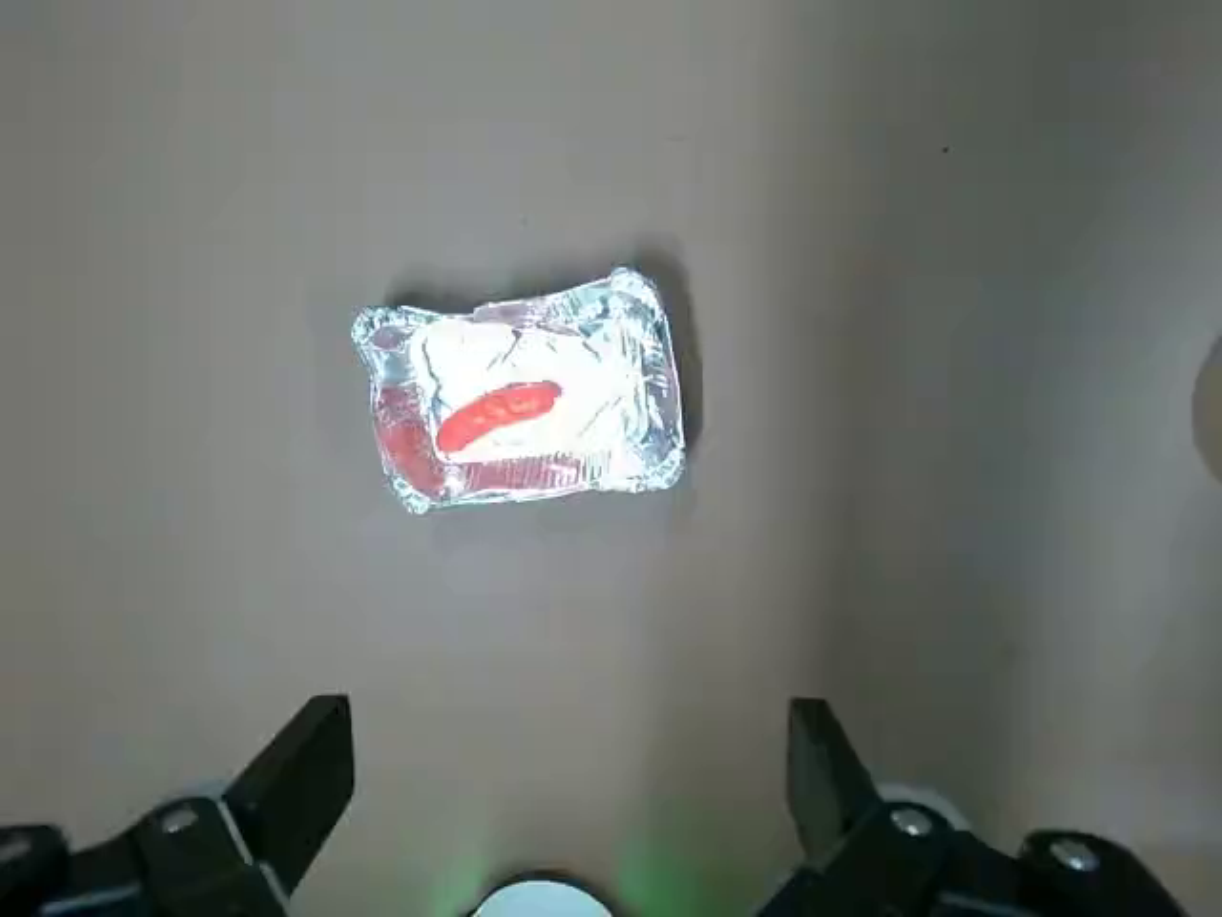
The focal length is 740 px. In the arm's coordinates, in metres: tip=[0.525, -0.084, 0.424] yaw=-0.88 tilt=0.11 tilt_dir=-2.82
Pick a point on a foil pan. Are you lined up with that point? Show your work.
Foil pan: pixel (644, 335)
Spot straight below the gripper: (634, 409)
Gap right in the picture: about 0.007 m
Gap up in the picture: about 0.056 m
Picture right, in the arm's axes = (cos(yaw), sin(yaw)) = (cos(-0.88), sin(-0.88)) = (0.637, -0.771)
Picture up, in the arm's axes = (-sin(yaw), cos(yaw)) = (0.771, 0.637)
Move = gap right * picture right + gap up * picture up = 0.007 * (0.637, -0.771) + 0.056 * (0.771, 0.637) = (0.048, 0.030) m
New position = tip + move = (0.525, -0.084) + (0.048, 0.030) = (0.573, -0.054) m
Length of the move = sqrt(0.048^2 + 0.030^2) = 0.057 m
Lined up (within 0.02 m)? 0.057 >= 0.02, so no
